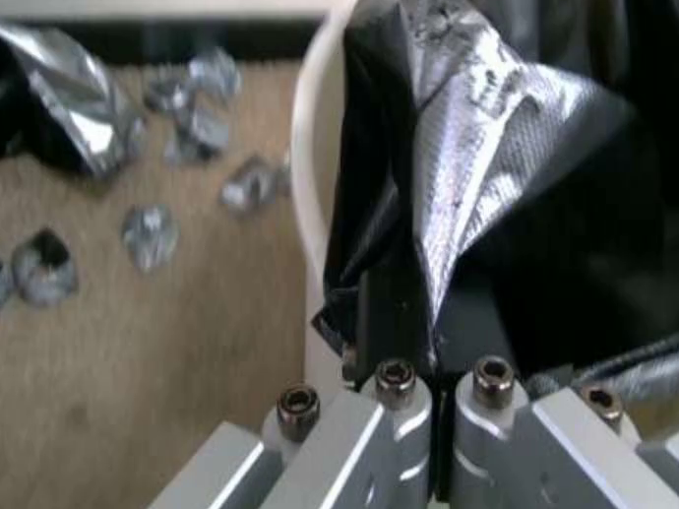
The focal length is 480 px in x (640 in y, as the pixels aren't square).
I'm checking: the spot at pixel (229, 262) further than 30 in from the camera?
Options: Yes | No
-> No
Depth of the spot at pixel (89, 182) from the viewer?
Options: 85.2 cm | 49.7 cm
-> 49.7 cm
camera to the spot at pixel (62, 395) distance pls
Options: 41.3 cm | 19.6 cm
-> 41.3 cm
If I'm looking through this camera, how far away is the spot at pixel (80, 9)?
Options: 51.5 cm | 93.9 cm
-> 51.5 cm
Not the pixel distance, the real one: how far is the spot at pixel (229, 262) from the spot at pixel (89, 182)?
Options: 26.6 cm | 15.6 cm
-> 15.6 cm
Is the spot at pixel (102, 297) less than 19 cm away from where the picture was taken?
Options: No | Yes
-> No
